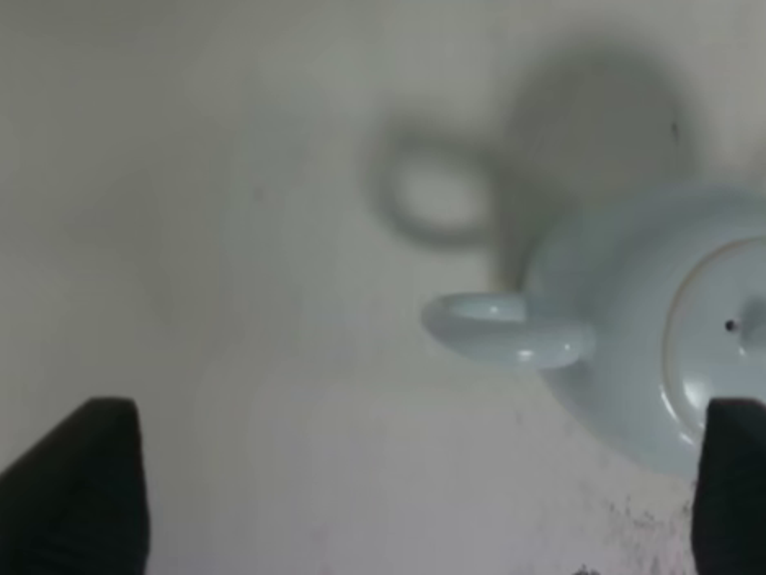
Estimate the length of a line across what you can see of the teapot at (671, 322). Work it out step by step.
Actual span: about 7.1 cm
Endpoints: (601, 440), (752, 190)
Span in the image = sqrt((752 - 601)^2 + (440 - 190)^2) = 292 px
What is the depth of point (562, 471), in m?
0.286
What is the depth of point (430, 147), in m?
0.269
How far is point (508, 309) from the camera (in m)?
0.273
